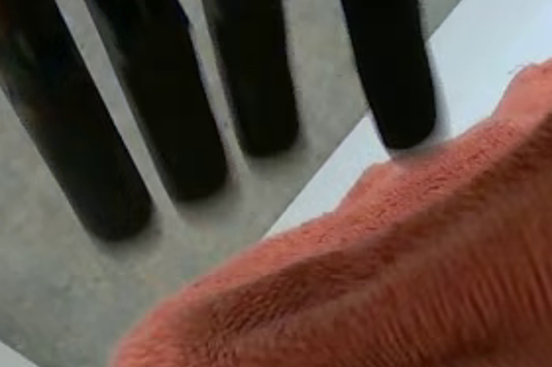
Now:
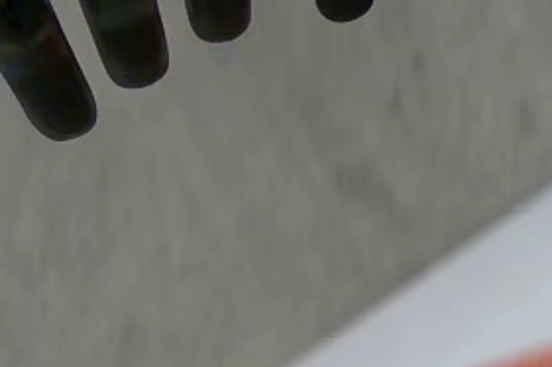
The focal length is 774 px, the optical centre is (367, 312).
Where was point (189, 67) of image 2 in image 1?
out of view
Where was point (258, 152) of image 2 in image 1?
out of view
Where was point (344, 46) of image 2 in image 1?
out of view
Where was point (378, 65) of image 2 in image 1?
out of view
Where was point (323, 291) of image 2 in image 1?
out of view
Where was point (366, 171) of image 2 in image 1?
out of view
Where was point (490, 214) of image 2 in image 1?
out of view
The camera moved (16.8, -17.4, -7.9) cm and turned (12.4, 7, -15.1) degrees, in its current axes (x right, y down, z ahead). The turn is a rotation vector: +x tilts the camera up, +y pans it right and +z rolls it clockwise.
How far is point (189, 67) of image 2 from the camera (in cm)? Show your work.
In image 1: out of view, so can't triangulate
Depth by eye: about 62.2 cm
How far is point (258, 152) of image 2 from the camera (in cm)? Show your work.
In image 1: out of view, so can't triangulate
Depth by eye: about 65.0 cm
